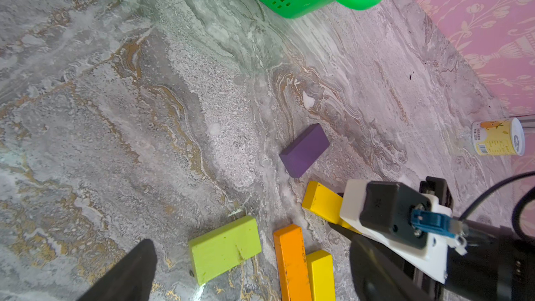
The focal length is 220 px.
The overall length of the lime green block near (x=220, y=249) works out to 2.4 inches.
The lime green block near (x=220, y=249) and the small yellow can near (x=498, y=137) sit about 24.2 inches from each other.
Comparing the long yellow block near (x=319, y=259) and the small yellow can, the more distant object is the small yellow can.
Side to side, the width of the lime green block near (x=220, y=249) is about 1.3 inches.
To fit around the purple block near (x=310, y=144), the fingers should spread 1.3 inches.
